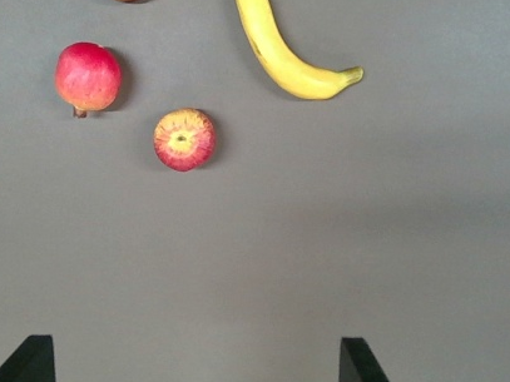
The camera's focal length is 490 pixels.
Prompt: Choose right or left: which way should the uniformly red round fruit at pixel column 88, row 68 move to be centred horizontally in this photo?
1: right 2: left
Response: 1

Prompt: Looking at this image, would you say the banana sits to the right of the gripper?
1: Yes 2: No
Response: 1

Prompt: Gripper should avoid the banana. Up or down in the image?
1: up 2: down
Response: 2

